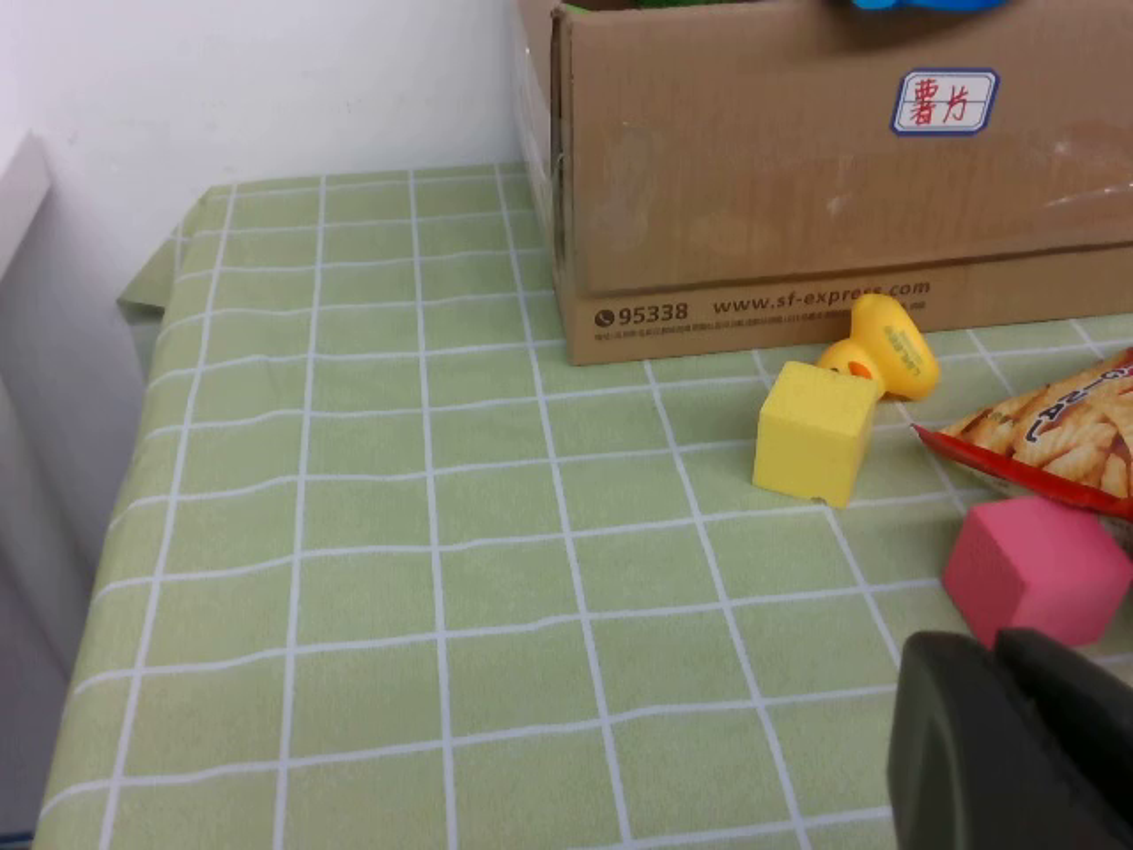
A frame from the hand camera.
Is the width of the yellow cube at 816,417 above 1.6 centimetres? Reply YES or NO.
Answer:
YES
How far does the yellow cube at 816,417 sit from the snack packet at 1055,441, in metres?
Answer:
0.076 metres
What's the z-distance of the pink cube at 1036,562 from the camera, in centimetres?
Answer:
32.4 centimetres
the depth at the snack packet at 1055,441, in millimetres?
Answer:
351 millimetres
